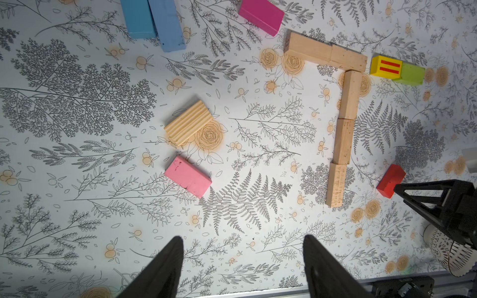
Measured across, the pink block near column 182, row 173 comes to 1.2 inches.
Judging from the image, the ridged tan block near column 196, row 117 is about 2.5 inches long.
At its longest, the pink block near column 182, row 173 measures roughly 2.3 inches.
